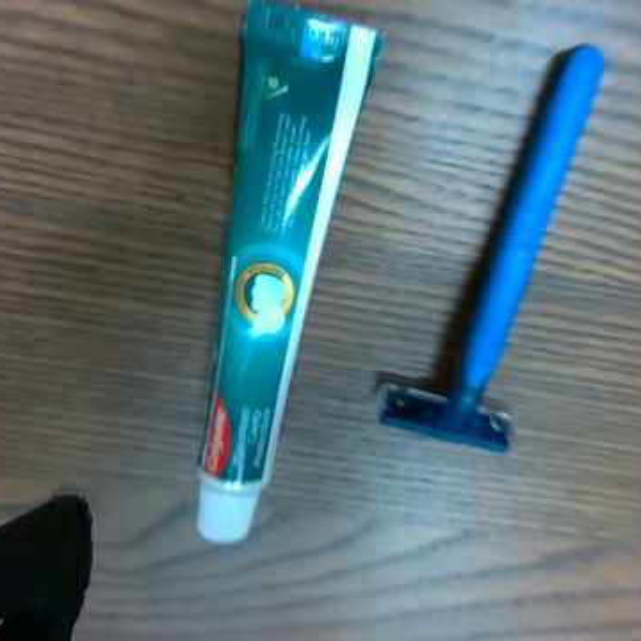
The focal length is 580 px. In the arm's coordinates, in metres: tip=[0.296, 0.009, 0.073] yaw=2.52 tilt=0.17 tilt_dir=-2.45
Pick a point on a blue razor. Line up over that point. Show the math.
Blue razor: pixel (453, 417)
Spot straight below the gripper: (363, 354)
Error right in the picture ≈ 0.026 m
Error up in the picture ≈ -0.014 m
Picture right, in the arm's axes = (cos(yaw), sin(yaw)) = (cos(2.52), sin(2.52)) = (-0.813, 0.582)
Picture up, in the arm's axes = (-sin(yaw), cos(yaw)) = (-0.582, -0.813)
Move = error right × picture right + error up × picture up = 0.026 × (-0.813, 0.582) + (-0.014) × (-0.582, -0.813) = (-0.013, 0.027) m
Goal = tip + move = (0.296, 0.009) + (-0.013, 0.027) = (0.283, 0.036) m
Distance to move = √((-0.013)² + 0.027²) = 0.030 m
Lined up before moving (within 0.02 m)? 0.030 ≥ 0.02, so no
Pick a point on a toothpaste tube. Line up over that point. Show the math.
Toothpaste tube: pixel (310, 54)
Spot straight below the gripper: (363, 354)
Error right in the picture ≈ -0.013 m
Error up in the picture ≈ 0.082 m
Picture right, in the arm's axes = (cos(yaw), sin(yaw)) = (cos(2.52), sin(2.52)) = (-0.813, 0.582)
Picture up, in the arm's axes = (-sin(yaw), cos(yaw)) = (-0.582, -0.813)
Move = error right × picture right + error up × picture up = -0.013 × (-0.813, 0.582) + 0.082 × (-0.582, -0.813) = (-0.037, -0.074) m
Goal = tip + move = (0.296, 0.009) + (-0.037, -0.074) = (0.259, -0.065) m
Distance to move = √((-0.037)² + (-0.074)²) = 0.083 m
Lined up before moving (within 0.02 m)? 0.083 ≥ 0.02, so no
